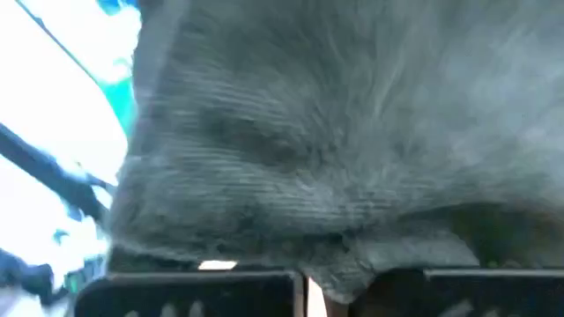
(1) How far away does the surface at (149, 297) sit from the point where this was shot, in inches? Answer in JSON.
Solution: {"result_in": 1.4}
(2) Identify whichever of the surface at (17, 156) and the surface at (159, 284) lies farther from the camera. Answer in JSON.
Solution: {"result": "surface at (17, 156)"}
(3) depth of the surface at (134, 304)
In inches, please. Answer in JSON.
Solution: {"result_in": 1.4}
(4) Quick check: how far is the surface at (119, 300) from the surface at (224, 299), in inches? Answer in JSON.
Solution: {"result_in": 0.5}
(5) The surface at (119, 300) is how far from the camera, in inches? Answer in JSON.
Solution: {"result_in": 1.4}
